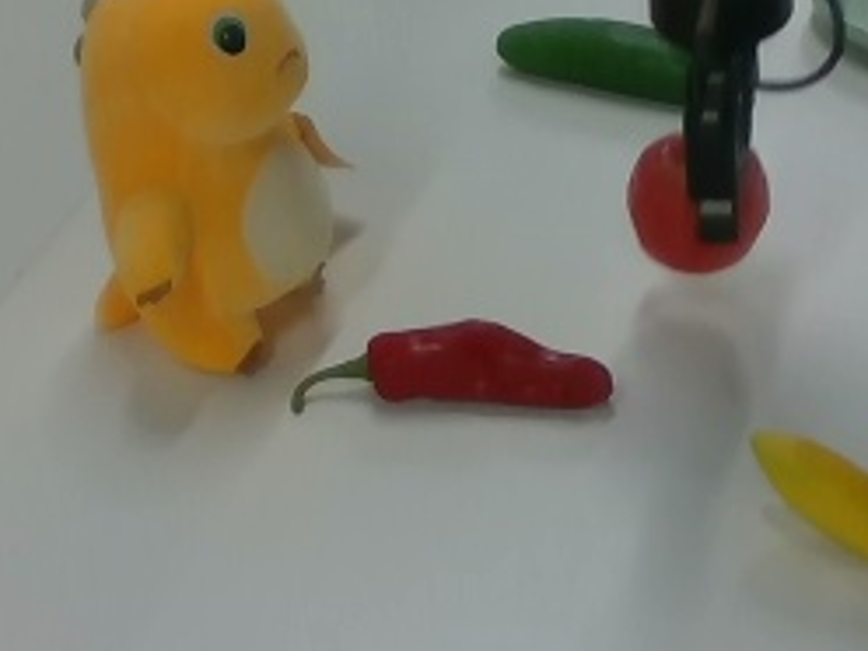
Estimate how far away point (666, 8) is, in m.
1.10
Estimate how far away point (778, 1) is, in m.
1.09
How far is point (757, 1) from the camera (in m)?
1.08
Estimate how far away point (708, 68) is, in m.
1.11
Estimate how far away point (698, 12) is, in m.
1.09
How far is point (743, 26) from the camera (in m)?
1.09
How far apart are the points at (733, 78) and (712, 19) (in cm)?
3.7
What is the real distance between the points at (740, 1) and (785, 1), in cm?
3.2
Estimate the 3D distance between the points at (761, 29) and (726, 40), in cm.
1.9
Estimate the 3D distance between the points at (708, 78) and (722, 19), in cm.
3.7
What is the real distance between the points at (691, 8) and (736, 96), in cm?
5.5
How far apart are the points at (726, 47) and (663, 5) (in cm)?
3.9
